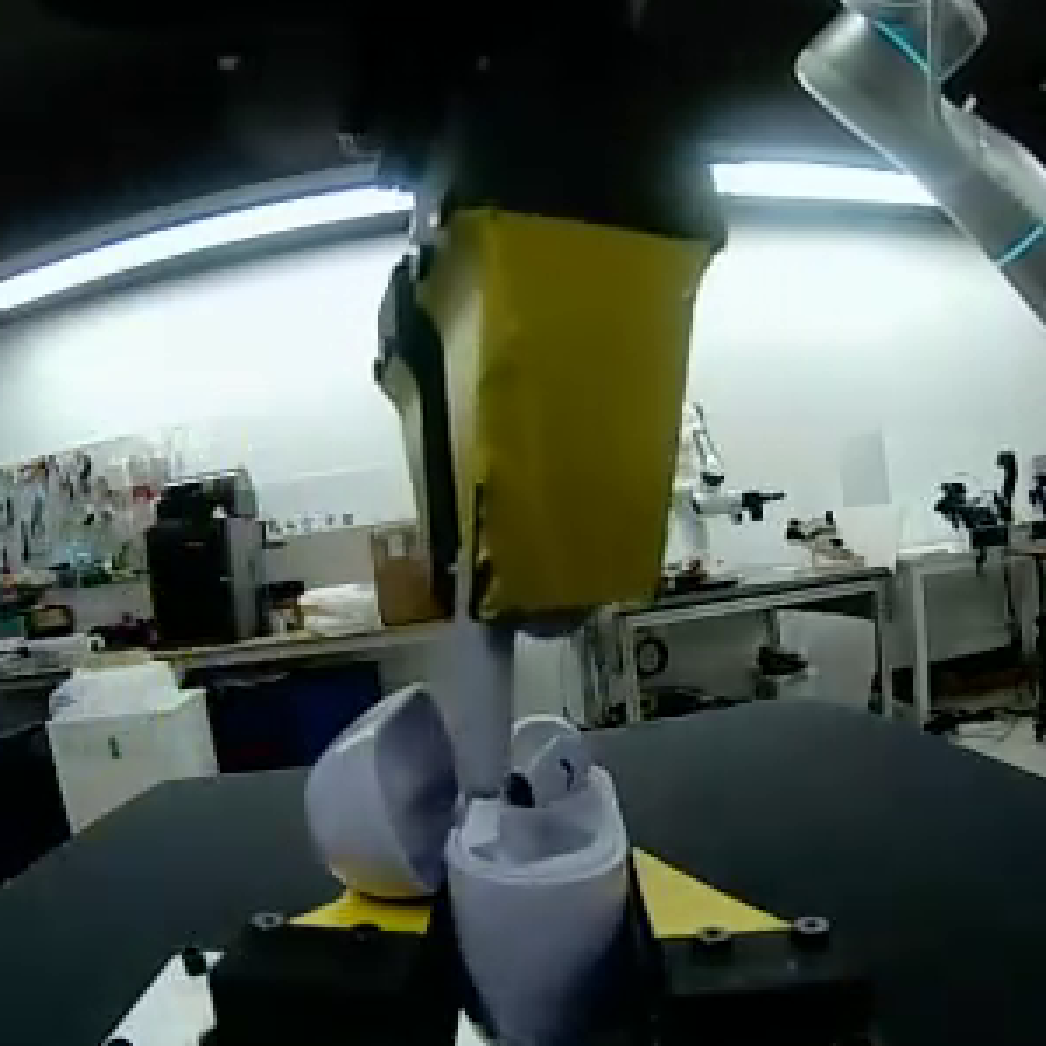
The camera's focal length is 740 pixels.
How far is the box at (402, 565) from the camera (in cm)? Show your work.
Physical span ≈ 31.9 cm
Edge pixels: (396, 527), (412, 620)
Apparent span = √((412 − 396)² + (620 − 527)²) = 94 px
Depth = focal length × physical span / apparent span = 740 × 31.9 / 94 = 251.1 cm
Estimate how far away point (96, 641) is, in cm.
265.1
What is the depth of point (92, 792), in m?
1.848
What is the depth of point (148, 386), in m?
2.999
